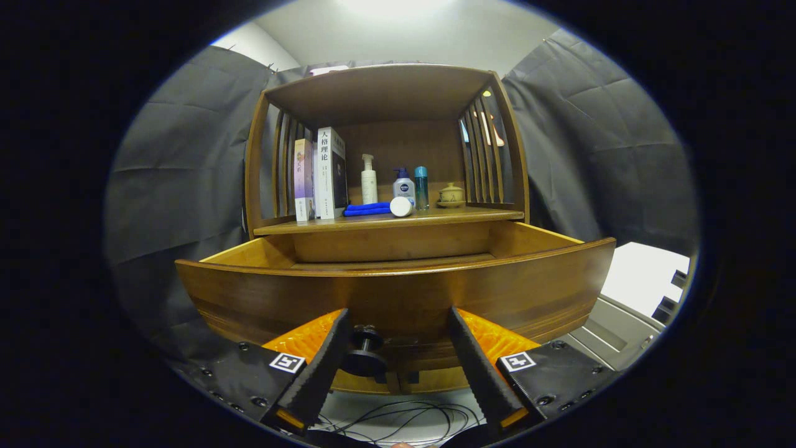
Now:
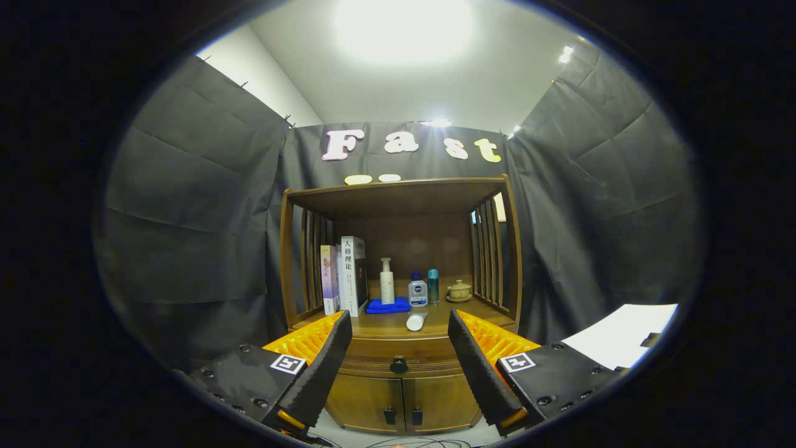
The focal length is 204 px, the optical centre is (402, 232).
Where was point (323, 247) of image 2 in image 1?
[297, 142]
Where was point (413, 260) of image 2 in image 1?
[398, 165]
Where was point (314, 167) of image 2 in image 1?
hidden
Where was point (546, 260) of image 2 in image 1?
[540, 188]
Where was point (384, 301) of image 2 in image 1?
[366, 202]
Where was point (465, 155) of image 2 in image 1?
hidden
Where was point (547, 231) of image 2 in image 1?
[540, 161]
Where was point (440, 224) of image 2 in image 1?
[427, 130]
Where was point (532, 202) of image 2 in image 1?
[523, 133]
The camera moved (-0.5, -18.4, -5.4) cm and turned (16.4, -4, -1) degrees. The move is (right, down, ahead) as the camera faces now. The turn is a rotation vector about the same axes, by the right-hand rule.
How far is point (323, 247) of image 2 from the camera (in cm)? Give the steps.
In image 1: (297, 142)
Lens distortion: too large to triangulate
Estimated depth ≈ 56.1 cm
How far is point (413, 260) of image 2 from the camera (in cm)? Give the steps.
In image 1: (398, 165)
Lens distortion: too large to triangulate
Estimated depth ≈ 76.4 cm
